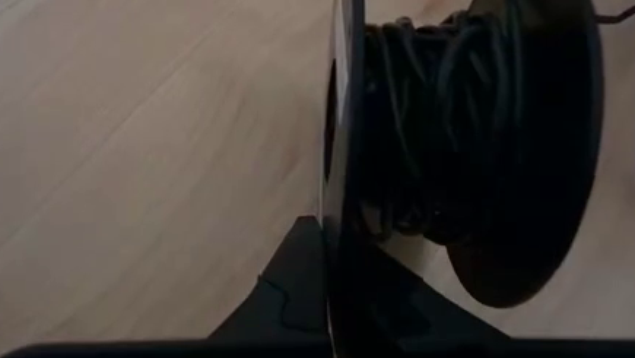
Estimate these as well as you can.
> How much distance lies between the spot at pixel (193, 268) and the spot at pixel (298, 34), point to point (centimeters)? Just the number.
7.4
> Along the viewing direction, how far away is the spot at pixel (168, 85) (centimeters)? Just the number.
12.9
> How much further from the camera does the spot at pixel (263, 51) appear to be than the spot at pixel (73, 338) (centimeters)? Just the number.
2.9
> Give me the range from the camera to the spot at pixel (193, 268). In centimeters, please. Just the number.
11.7
> Find out if the spot at pixel (298, 34) is farther than 7.6 cm from the camera
yes
> How far into the scene is the spot at pixel (276, 146), counting from the camera (centimeters)? Just the number.
13.0
> The spot at pixel (168, 85) to the spot at pixel (73, 338), how far (centimeters)? Just the number.
6.9
